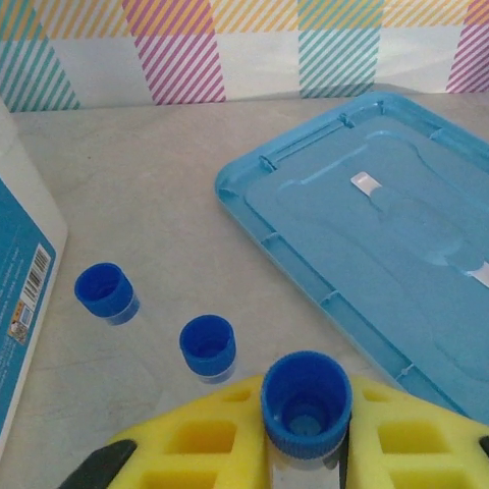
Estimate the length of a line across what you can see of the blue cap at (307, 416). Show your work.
Actual size ≈ 1.8 cm
Edges: (307, 350), (307, 459)
Size in the image = 459 − 350 = 109 px
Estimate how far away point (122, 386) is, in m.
0.270
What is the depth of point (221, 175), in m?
0.375
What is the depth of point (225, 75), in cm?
45.3
